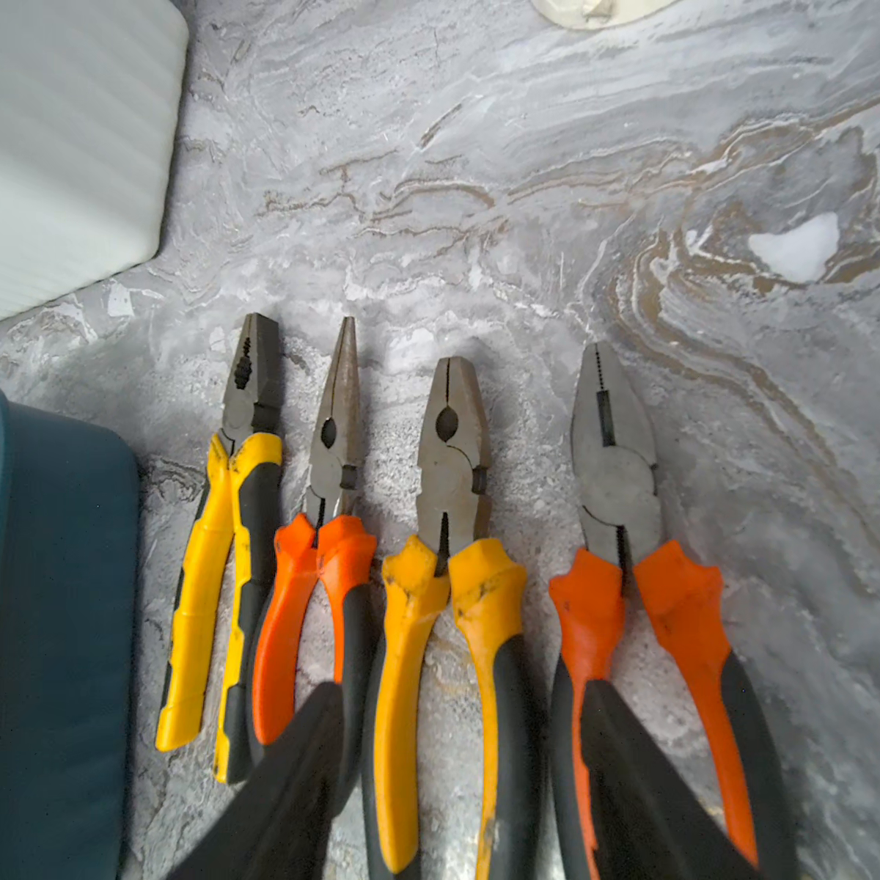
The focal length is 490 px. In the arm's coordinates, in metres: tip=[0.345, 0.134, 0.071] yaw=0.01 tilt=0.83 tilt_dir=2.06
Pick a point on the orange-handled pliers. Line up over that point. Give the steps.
Orange-handled pliers: at (324, 548)
Going straight down, the gripper lands at: (549, 668)
Error right in the picture ≈ -0.078 m
Error up in the picture ≈ 0.031 m
Picture right, in the arm's axes = (cos(yaw), sin(yaw)) = (cos(0.01), sin(0.01)) = (1.000, 0.010)
Picture up, in the arm's axes = (-sin(yaw), cos(yaw)) = (-0.010, 1.000)
Move = error right · picture right + error up · picture up = -0.078 · (1.000, 0.010) + 0.031 · (-0.010, 1.000) = (-0.078, 0.030) m
Target = tip + move = (0.345, 0.134) + (-0.078, 0.030) = (0.267, 0.164) m
Distance to move = √((-0.078)² + 0.030²) = 0.084 m
Already lined up (within 0.02 m)? 0.084 ≥ 0.02, so no
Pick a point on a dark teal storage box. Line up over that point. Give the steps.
Dark teal storage box: at (41, 768)
Going straight down, the gripper lands at: (549, 668)
Error right in the picture ≈ -0.199 m
Error up in the picture ≈ -0.048 m
Picture right, in the arm's axes = (cos(yaw), sin(yaw)) = (cos(0.01), sin(0.01)) = (1.000, 0.010)
Picture up, in the arm's axes = (-sin(yaw), cos(yaw)) = (-0.010, 1.000)
Move = error right · picture right + error up · picture up = -0.199 · (1.000, 0.010) + (-0.048) · (-0.010, 1.000) = (-0.199, -0.050) m
Target = tip + move = (0.345, 0.134) + (-0.199, -0.050) = (0.146, 0.084) m
Distance to move = √((-0.199)² + (-0.050)²) = 0.205 m
Already lined up (within 0.02 m)? 0.205 ≥ 0.02, so no
